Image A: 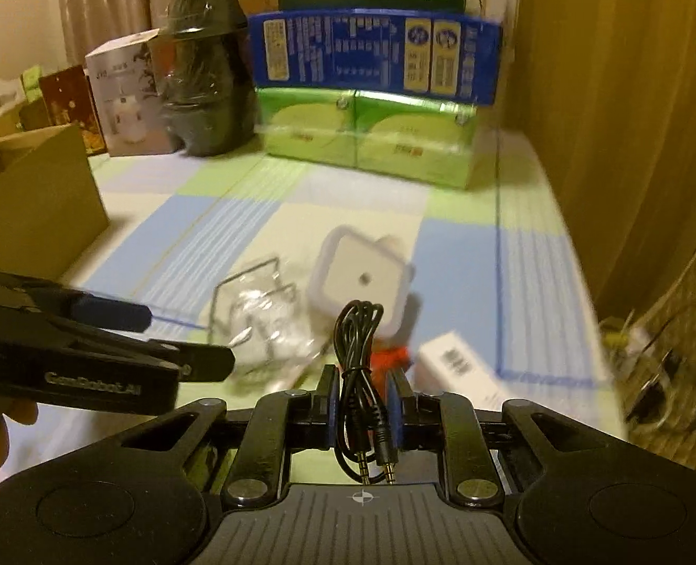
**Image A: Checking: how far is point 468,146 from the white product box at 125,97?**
The distance is about 477 mm.

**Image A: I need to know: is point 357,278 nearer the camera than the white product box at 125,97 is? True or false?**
True

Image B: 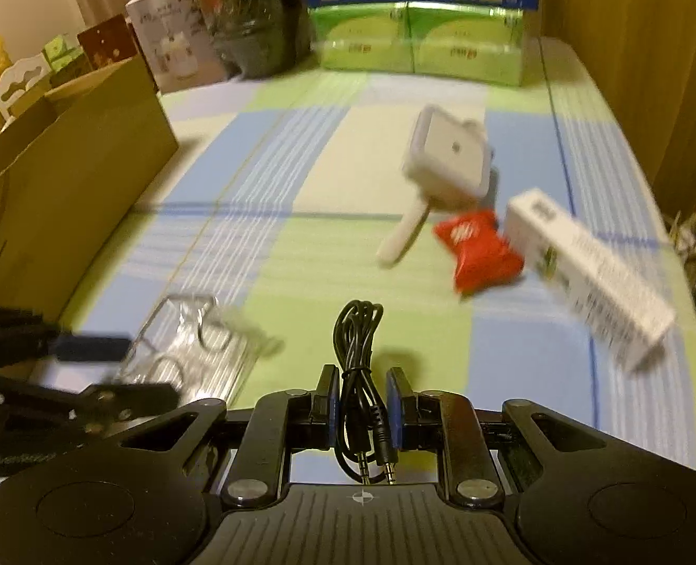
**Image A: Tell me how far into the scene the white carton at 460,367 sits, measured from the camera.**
About 205 mm from the camera.

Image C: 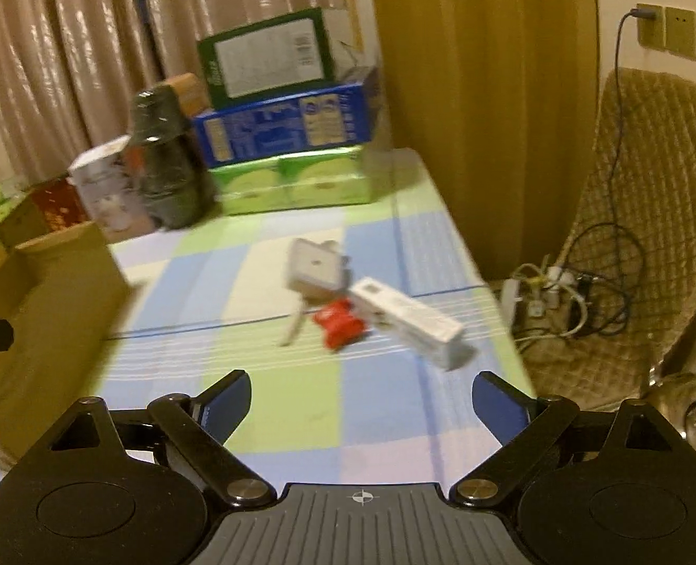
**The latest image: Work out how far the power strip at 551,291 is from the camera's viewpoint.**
The camera is 782 mm from the power strip at 551,291.

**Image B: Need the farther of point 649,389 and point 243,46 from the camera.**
Farther: point 243,46

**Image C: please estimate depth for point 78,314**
Depth: 417 mm.

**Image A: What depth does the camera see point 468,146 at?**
Around 371 mm.

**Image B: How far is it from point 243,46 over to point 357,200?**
approx 327 mm

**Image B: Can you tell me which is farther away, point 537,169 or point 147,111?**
point 147,111

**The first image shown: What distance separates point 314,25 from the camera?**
Somewhere near 351 mm.

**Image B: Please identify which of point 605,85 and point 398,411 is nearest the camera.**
I'd say point 398,411.

